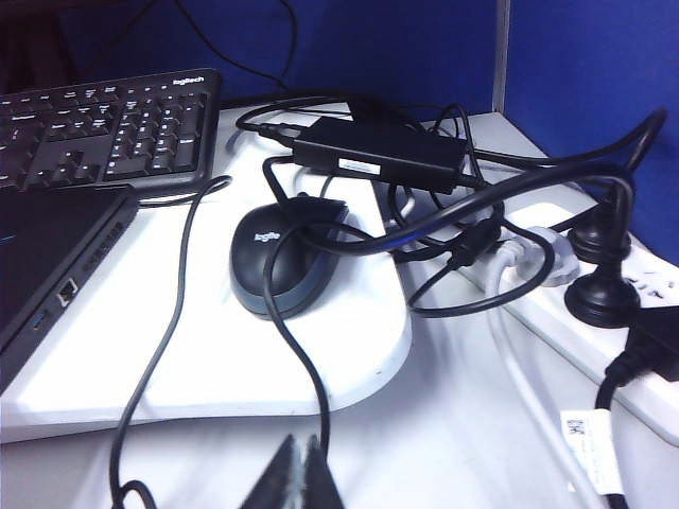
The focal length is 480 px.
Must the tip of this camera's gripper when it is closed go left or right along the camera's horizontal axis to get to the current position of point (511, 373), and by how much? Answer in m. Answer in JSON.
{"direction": "right", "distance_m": 0.088}

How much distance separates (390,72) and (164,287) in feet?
1.43

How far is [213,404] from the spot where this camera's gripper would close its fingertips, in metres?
0.13

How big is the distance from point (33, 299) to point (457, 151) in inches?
11.78

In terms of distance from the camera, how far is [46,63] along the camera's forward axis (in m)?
0.48

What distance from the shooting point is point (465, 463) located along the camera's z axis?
9.26 inches

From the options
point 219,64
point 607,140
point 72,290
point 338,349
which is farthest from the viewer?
point 219,64

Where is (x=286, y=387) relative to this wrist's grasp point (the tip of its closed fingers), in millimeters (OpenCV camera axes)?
(-17, 22, 117)

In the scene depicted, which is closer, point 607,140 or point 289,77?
point 607,140

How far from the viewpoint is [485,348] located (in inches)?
11.63

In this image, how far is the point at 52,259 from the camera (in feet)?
0.91

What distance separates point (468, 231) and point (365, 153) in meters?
0.11

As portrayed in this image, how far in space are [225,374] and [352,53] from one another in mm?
472

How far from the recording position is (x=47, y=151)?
0.42m

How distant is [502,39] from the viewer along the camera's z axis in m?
0.60

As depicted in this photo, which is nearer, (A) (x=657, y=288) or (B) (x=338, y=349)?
(B) (x=338, y=349)

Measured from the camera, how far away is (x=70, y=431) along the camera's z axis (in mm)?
237

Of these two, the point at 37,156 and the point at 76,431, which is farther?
the point at 37,156

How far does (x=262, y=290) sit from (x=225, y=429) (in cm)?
8.3

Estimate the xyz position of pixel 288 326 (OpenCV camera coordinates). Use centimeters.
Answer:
(-2.9, 3.7, 24.5)

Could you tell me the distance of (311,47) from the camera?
0.57 m

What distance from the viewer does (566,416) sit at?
225 millimetres

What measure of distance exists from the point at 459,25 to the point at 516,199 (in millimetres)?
260

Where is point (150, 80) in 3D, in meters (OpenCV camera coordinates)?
(-0.187, -0.165, 0.464)

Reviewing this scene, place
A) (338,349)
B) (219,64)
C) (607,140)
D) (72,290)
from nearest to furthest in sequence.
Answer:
(338,349), (72,290), (607,140), (219,64)

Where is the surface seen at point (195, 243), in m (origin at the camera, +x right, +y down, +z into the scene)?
(-0.100, -0.006, 0.323)

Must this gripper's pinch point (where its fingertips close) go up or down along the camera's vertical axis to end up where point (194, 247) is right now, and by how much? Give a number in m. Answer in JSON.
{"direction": "up", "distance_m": 0.041}
